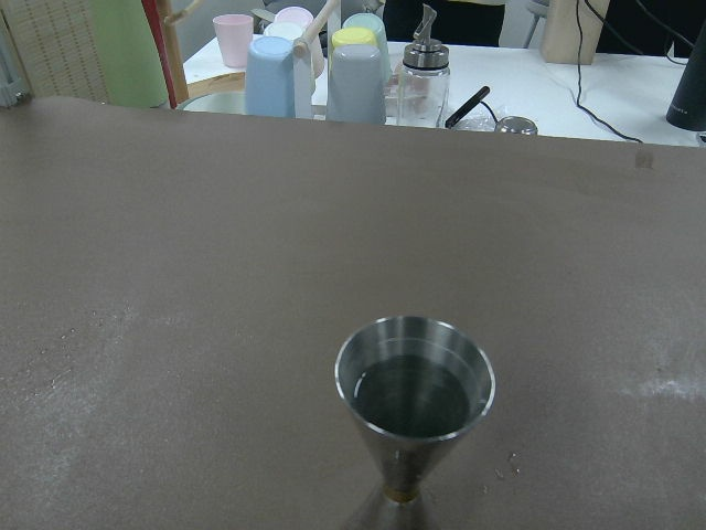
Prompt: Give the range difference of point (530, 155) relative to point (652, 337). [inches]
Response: Approximately 7.5 in

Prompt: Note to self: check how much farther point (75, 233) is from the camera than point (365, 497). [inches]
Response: Approximately 6.3 in

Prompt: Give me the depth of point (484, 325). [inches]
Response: Approximately 12.9 in

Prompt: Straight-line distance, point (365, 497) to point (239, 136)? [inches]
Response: Approximately 15.9 in

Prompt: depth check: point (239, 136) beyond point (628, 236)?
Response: Yes

